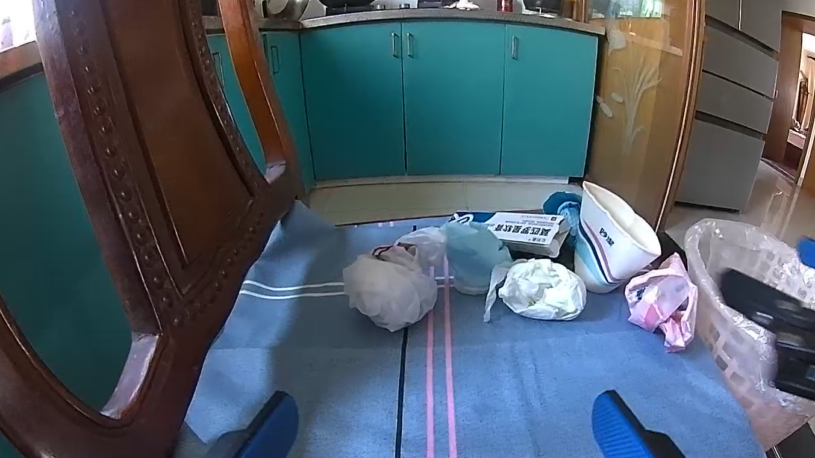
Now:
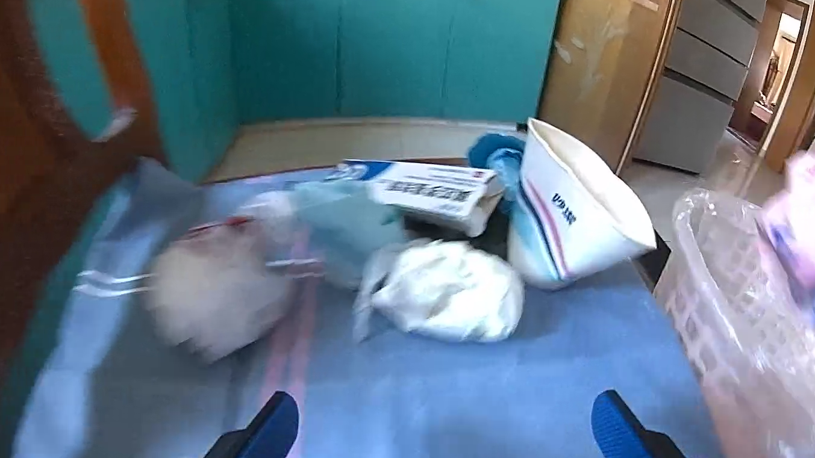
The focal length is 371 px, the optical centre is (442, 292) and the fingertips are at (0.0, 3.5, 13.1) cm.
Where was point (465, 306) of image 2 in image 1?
[553, 297]
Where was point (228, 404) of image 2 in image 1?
[401, 360]
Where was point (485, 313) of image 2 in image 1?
[565, 299]
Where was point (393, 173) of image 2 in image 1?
[498, 219]
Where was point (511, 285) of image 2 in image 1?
[578, 283]
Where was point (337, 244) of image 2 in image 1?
[468, 263]
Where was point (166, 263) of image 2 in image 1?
[361, 268]
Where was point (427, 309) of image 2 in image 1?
[530, 298]
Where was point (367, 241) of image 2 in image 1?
[491, 260]
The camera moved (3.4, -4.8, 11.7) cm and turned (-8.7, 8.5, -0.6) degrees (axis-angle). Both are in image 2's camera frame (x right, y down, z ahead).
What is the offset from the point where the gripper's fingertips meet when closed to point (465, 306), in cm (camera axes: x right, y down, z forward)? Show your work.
In image 1: (553, 297)
Lens distortion: small
Corrected for the turn = (553, 297) rotated by (8.7, -8.5, 0.6) degrees = (496, 242)
Shift in y = 242 − 306 = -64 px
Pixels from centre = 242 − 292 = -50 px
Depth = (focal length × move down − pixels from centre × move ahead) ÷ shift = (371 × (-4.8) − (-50) × 11.7) ÷ (-64) = (-1780.8 − (-585)) ÷ (-64) = -1195.8 ÷ (-64) = 18.7 cm
Right of the camera = (x − centre x) × depth ÷ focal length = (465 − 442) × 18.7 ÷ 371 = 1.2 cm
Down from the camera = (y − centre y) × depth ÷ focal length = (306 − 292) × 18.7 ÷ 371 = 0.7 cm
Offset = (right, down, depth) − fingertips = (1.2, 0.7, 18.7) − (0.0, 3.5, 13.1) = (1.2, -2.8, 5.6) cm
Is that point where the fingertips would close? no
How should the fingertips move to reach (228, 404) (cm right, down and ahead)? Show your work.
In image 1: (401, 360)
Lens distortion: too large to triangulate
Depth ≈ 16.1 cm
Right of the camera ≈ -11.0 cm
Down from the camera ≈ 5.7 cm
Offset = (right, down, depth) − fingertips = (-11.0, 5.7, 16.1) − (0.0, 3.5, 13.1) = (-11.0, 2.2, 3.0) cm
Is that point where the fingertips would close? no
